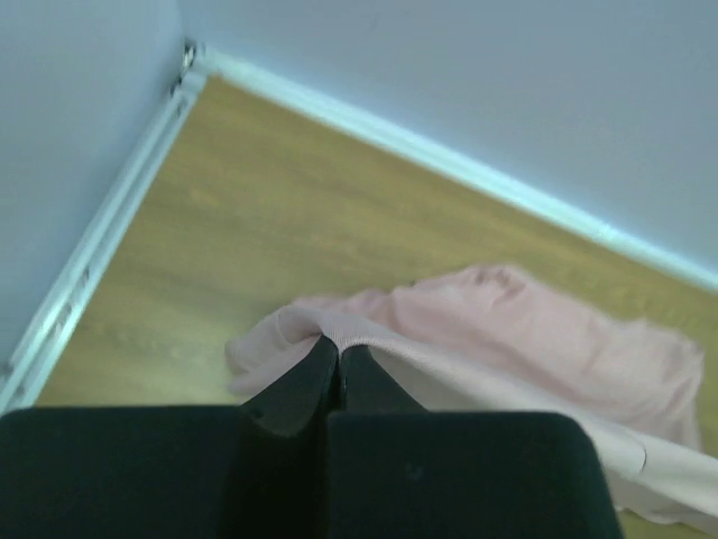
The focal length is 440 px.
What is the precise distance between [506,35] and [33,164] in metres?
0.433

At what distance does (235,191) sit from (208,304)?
5.13 inches

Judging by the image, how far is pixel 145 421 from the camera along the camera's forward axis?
3.3 centimetres

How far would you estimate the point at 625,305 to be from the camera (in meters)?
0.592

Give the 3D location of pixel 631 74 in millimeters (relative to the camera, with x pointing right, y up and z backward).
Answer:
(253, 188, -407)

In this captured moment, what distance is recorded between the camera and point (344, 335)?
0.418 feet

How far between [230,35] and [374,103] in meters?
0.184

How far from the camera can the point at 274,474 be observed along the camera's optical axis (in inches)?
1.92

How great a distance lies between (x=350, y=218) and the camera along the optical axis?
0.516 metres

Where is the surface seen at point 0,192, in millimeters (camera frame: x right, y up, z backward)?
(-281, 64, -338)

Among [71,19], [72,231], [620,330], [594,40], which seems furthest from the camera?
[620,330]

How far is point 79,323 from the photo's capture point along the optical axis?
0.410 meters

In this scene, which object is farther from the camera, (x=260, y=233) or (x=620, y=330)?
(x=620, y=330)

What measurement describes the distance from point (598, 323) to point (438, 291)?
230 mm

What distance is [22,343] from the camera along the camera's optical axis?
0.426 metres

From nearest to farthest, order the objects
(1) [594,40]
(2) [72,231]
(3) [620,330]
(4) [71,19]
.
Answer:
1. (4) [71,19]
2. (1) [594,40]
3. (2) [72,231]
4. (3) [620,330]

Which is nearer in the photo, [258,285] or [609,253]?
[258,285]

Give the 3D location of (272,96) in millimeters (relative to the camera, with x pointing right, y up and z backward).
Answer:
(-110, 219, -537)

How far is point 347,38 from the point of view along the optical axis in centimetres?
46.5

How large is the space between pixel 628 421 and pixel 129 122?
27.09 inches

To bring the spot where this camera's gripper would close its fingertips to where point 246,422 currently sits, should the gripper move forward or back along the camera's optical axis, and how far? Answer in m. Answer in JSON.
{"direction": "back", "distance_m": 0.110}

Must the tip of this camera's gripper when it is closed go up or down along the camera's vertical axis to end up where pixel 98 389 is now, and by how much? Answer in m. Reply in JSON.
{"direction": "down", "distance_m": 0.086}

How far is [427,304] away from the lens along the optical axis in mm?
501

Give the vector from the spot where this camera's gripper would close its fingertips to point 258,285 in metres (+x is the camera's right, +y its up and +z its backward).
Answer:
(-0.103, 0.007, -0.315)

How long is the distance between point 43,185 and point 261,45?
0.279 m

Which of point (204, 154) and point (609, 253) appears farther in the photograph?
point (609, 253)

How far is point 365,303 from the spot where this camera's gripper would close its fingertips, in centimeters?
33.3
